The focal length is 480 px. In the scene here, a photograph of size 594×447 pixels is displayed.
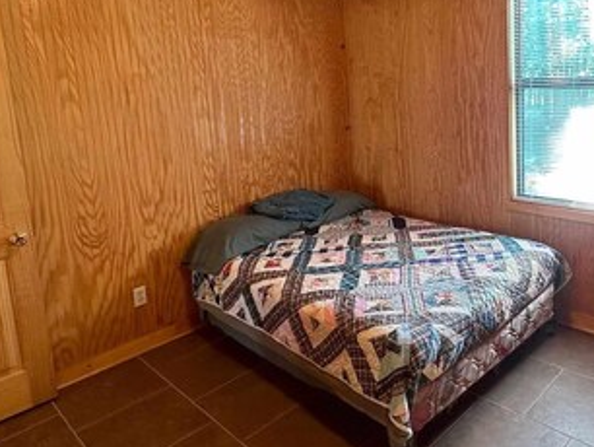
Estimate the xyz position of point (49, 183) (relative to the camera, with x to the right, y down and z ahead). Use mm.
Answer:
(-1227, -250, 2881)

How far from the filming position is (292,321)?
8.17 ft

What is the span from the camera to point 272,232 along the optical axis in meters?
3.27

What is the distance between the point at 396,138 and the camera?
3.58 m

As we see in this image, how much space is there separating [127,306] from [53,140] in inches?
40.4

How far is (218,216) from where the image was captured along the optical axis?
349 centimetres

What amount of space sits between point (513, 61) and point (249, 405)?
7.82ft

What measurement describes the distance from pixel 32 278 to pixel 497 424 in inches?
91.8

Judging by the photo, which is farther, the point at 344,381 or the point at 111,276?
the point at 111,276

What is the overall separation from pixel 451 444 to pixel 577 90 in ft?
6.33

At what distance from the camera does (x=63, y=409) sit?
290 cm

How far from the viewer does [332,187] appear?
4045 mm

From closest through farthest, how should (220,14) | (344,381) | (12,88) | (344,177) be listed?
1. (344,381)
2. (12,88)
3. (220,14)
4. (344,177)

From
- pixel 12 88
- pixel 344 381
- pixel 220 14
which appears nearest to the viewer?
pixel 344 381

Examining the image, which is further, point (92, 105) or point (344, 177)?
point (344, 177)

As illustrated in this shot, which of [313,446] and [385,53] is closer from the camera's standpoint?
[313,446]

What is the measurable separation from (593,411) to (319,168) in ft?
8.24

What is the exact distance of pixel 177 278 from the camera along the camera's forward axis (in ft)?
11.1

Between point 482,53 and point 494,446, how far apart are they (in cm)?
216

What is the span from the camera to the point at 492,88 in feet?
9.23

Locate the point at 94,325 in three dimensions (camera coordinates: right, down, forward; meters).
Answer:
(-1.05, 0.51, 3.15)

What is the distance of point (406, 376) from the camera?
1.98 m

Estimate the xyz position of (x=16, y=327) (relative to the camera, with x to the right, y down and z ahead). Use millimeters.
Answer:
(-1285, 450, 2837)
